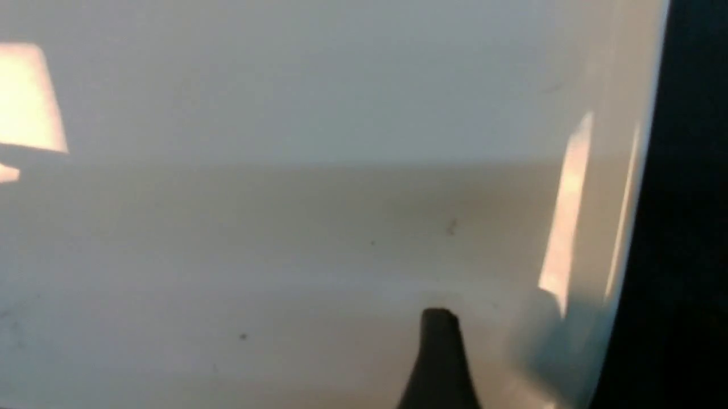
Q1. Between the point at x=252, y=163 and the point at x=396, y=85, what's the distance?
a. 5 cm
b. 2 cm
c. 3 cm
A1. a

Q2. Which one is deeper in the image, the point at x=126, y=287 or the point at x=268, y=31?
a. the point at x=268, y=31
b. the point at x=126, y=287
A2. b

Q3. Calculate the distance from the point at x=211, y=166 to the point at x=268, y=31.
a. 7 cm
b. 4 cm
A3. b

Q4. i need the depth for the point at x=252, y=163
a. 30 cm
b. 8 cm
c. 16 cm
A4. c

